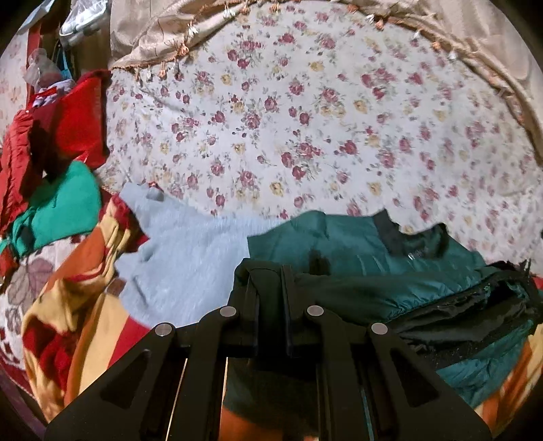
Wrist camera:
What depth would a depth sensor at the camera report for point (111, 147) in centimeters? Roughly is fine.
Its depth is about 42 cm.
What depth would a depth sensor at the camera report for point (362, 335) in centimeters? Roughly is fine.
Its depth is about 6 cm.
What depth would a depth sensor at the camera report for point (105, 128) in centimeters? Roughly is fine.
Its depth is about 41 cm.
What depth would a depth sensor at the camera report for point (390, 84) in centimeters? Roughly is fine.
Its depth is about 27 cm.
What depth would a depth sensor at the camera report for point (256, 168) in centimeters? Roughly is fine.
Its depth is about 37 cm.
